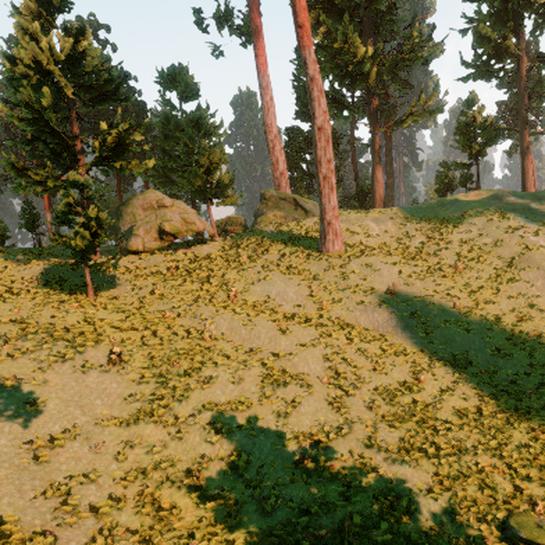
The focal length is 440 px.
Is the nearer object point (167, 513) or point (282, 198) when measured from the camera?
point (167, 513)

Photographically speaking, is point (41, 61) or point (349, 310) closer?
point (349, 310)

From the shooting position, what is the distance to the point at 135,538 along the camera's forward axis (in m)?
10.7

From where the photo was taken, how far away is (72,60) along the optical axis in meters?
28.8

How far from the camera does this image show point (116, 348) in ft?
54.8

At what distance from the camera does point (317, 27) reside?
49.2 m

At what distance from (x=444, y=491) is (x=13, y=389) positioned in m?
13.9

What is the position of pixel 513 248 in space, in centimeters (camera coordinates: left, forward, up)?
(-1608, 2924, 150)

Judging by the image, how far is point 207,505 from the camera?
1182 centimetres

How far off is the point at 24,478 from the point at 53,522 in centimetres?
165

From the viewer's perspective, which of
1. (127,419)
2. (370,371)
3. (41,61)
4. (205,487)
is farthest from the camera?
(41,61)

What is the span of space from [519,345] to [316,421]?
1206 cm

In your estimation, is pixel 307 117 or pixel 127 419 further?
pixel 307 117

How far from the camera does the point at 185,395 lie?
15234 mm

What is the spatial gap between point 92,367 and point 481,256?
24.5m

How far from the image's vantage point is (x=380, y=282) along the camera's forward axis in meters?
25.5

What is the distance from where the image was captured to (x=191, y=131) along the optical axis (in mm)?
47274

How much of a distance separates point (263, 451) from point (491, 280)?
19.4 metres

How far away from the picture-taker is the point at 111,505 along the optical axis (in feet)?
37.9

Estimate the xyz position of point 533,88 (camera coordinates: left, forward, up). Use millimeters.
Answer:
(-29255, 51329, 20244)

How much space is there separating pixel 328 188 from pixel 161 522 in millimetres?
22235

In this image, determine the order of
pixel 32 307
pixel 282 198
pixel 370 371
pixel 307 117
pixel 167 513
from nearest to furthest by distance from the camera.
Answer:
pixel 167 513
pixel 370 371
pixel 32 307
pixel 282 198
pixel 307 117

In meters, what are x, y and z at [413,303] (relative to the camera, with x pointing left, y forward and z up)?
(-7.77, 24.01, -1.81)
